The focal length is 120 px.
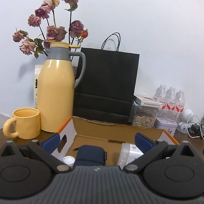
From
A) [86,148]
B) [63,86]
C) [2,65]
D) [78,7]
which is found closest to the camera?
[86,148]

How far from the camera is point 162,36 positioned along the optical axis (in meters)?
0.503

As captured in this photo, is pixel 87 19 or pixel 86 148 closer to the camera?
pixel 86 148

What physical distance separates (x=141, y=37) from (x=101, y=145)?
1.782ft

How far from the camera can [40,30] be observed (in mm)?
543

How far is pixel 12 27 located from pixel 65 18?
0.479 meters

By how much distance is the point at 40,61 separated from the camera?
595mm

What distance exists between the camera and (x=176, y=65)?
529 mm

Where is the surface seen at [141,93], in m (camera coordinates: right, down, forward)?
(0.207, -0.046, 0.582)

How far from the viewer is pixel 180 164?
0.171ft

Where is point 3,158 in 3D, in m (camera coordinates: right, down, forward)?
(-0.064, 0.037, 0.049)

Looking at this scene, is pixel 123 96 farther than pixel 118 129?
Yes

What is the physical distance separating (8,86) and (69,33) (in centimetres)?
63.8

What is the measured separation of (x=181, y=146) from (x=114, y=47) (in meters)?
0.563

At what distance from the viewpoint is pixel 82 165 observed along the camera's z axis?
21.7 cm

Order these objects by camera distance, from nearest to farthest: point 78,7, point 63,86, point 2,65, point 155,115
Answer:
point 63,86 < point 155,115 < point 78,7 < point 2,65

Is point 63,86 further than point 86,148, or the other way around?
point 63,86

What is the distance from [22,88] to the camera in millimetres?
641

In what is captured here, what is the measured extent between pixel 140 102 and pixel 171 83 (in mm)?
286

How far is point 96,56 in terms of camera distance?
469mm

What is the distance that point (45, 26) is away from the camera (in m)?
0.536

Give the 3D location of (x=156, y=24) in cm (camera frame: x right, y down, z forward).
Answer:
(30.5, -42.8, 49.0)

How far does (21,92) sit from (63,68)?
0.508 meters
